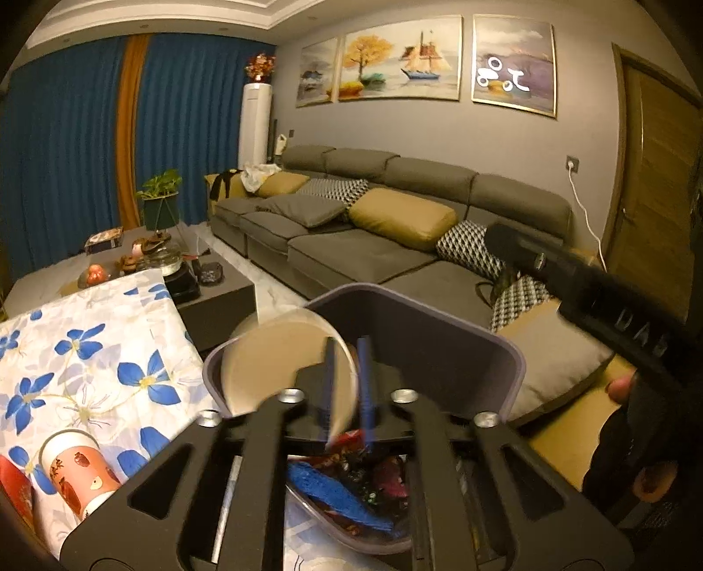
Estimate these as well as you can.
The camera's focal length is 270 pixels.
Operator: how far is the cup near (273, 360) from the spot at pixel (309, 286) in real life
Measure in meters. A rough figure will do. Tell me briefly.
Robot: Straight line: 1.3 m.
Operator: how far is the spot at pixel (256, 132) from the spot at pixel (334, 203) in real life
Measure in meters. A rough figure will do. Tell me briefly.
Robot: Straight line: 1.8 m.
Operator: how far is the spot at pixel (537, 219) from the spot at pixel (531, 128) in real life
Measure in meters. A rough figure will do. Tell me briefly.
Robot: Straight line: 0.6 m.
